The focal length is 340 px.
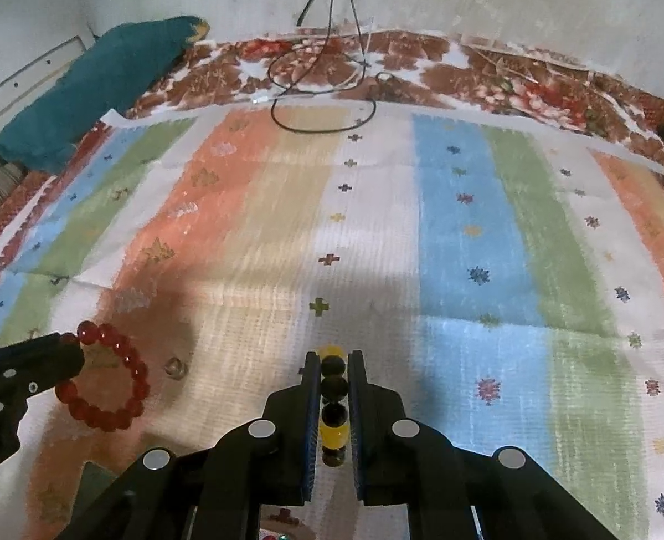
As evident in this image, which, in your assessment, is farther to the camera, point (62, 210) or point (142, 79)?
point (142, 79)

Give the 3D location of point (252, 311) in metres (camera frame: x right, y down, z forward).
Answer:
(-0.068, 0.035, 0.287)

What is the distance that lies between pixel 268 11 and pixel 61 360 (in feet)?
3.119

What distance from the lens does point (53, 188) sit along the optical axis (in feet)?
1.534

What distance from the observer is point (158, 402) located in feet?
0.771

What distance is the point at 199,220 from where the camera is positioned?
369 millimetres

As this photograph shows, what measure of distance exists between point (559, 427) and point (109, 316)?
415mm

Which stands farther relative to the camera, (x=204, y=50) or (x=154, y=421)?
(x=204, y=50)

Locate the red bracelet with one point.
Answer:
[110, 385]

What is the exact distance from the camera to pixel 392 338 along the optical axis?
0.256 m

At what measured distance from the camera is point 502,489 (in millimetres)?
53

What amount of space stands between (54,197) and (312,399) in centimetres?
63.6

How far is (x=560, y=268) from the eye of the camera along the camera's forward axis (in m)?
0.299

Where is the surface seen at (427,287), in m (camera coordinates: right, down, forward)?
(0.084, 0.015, 0.292)

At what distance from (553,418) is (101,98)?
0.947 m

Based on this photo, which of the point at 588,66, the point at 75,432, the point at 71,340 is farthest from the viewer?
the point at 588,66

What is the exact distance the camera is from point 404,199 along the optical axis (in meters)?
0.371

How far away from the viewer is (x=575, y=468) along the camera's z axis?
6.92 inches
